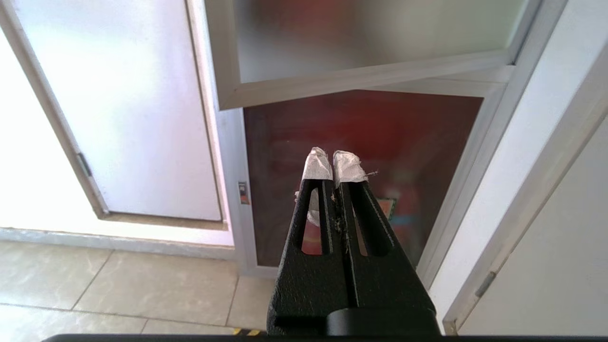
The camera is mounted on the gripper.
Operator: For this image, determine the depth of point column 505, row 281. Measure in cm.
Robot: 69.8 centimetres
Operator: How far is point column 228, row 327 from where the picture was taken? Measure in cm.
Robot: 111.4 centimetres
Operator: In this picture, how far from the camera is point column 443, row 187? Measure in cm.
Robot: 80.9 centimetres
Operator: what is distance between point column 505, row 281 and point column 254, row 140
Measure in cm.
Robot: 68.4 centimetres
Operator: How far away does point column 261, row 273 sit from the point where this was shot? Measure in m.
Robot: 1.089 metres
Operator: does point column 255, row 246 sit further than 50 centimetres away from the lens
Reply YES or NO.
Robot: YES
